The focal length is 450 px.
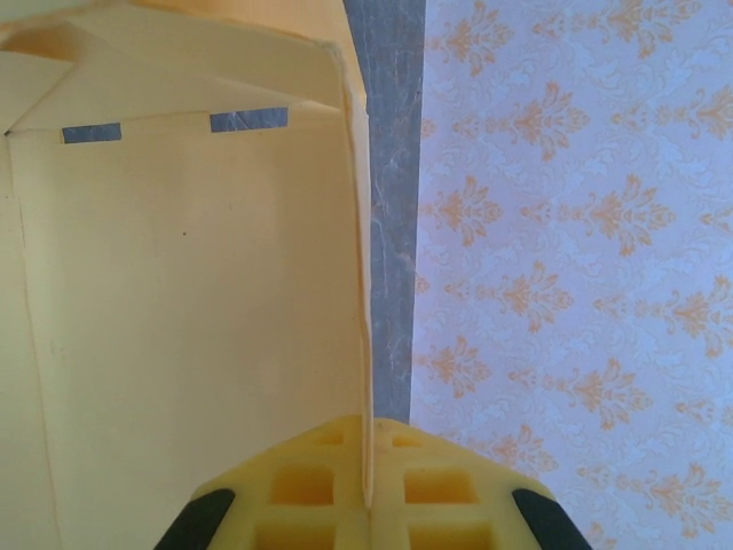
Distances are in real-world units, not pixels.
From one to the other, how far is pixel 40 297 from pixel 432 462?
12.4 cm

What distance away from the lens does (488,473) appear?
68 millimetres

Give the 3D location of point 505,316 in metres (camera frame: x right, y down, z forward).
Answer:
(0.117, 0.040, 0.388)

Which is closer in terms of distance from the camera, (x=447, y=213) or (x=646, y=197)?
(x=646, y=197)

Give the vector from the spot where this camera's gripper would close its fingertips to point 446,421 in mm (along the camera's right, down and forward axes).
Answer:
(71, 107, 330)

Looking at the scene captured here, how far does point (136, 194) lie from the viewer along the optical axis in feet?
0.458

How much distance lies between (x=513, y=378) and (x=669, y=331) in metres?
0.125

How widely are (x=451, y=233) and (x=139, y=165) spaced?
0.299 metres

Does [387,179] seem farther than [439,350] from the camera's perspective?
No

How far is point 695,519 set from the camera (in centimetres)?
33.3

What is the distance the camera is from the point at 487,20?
1.196ft

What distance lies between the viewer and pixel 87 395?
14.0cm

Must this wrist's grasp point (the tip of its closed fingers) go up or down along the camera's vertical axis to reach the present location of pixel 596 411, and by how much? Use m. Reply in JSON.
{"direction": "down", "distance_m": 0.079}

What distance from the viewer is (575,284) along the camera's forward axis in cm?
35.9

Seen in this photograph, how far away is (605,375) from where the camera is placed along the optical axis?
0.356m

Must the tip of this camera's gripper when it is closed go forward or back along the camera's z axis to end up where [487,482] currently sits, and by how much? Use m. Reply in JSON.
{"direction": "back", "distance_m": 0.028}

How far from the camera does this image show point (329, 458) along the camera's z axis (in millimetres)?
74

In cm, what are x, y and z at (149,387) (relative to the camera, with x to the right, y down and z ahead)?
(-7.2, 3.8, 14.5)

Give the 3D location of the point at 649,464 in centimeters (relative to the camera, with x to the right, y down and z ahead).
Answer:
(21.8, 15.1, 34.6)

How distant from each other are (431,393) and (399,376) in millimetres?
67

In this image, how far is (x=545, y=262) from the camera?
36.8 cm

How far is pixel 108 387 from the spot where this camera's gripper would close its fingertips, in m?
0.098

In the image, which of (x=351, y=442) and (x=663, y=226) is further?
(x=663, y=226)

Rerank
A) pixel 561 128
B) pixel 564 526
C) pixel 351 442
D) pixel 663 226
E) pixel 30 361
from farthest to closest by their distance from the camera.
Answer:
1. pixel 561 128
2. pixel 663 226
3. pixel 30 361
4. pixel 351 442
5. pixel 564 526

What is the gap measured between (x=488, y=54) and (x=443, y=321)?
23.2 cm

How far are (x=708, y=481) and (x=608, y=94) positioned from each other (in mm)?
295

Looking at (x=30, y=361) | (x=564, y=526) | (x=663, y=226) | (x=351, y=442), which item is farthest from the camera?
(x=663, y=226)
